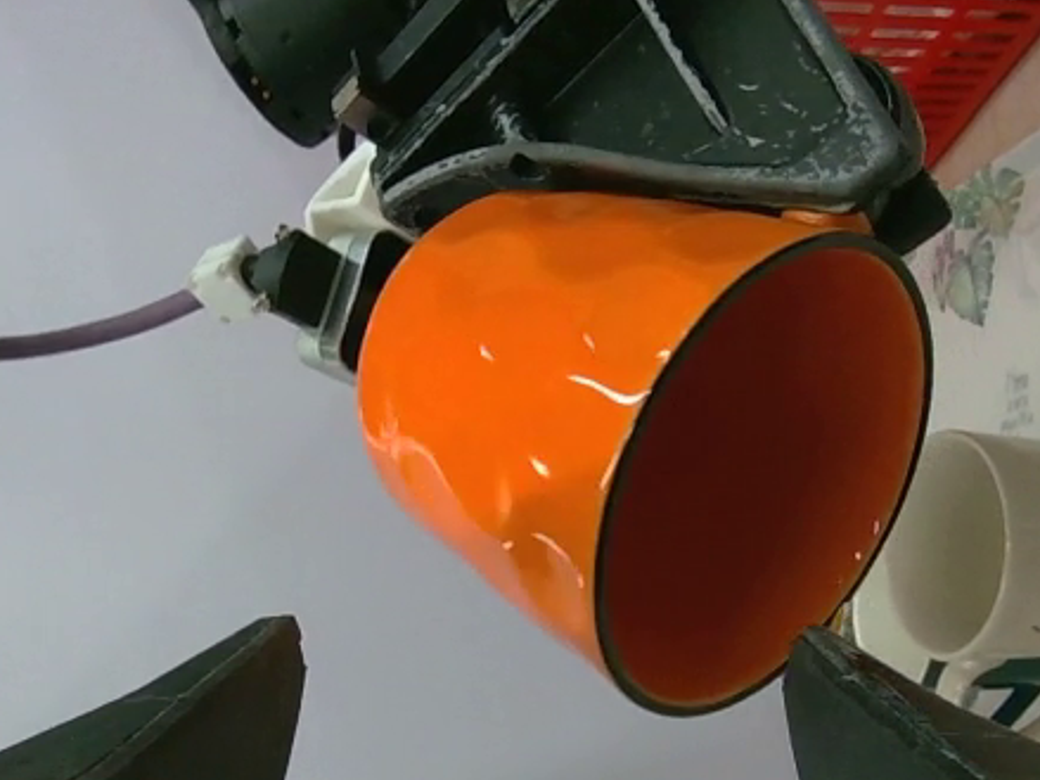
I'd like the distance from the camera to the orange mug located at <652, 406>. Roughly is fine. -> approx. 13 centimetres
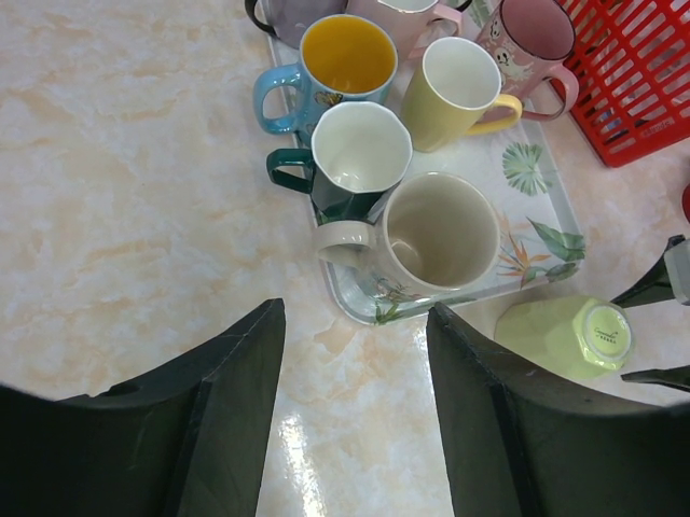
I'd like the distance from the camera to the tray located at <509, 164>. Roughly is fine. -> approx. 51 centimetres
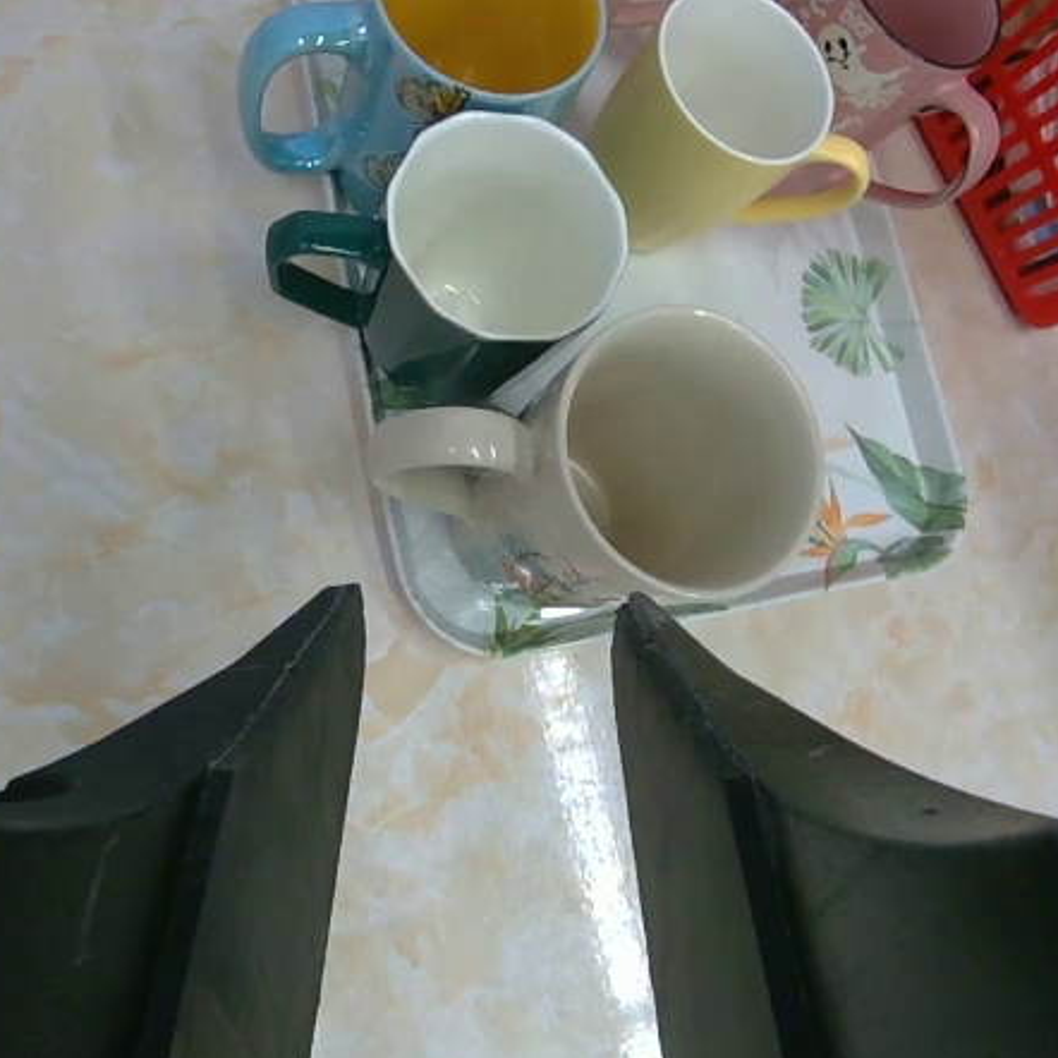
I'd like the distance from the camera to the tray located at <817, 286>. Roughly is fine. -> approx. 49 centimetres
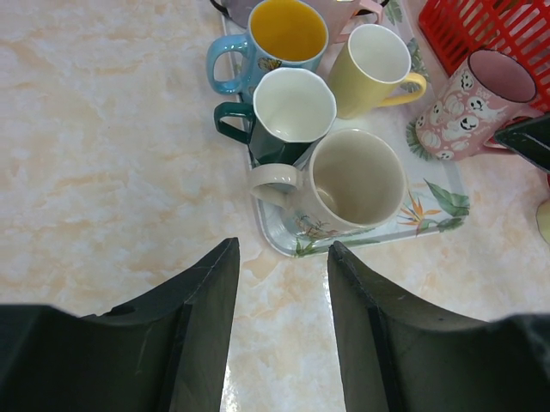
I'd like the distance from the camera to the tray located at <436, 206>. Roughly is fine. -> approx. 48 centimetres
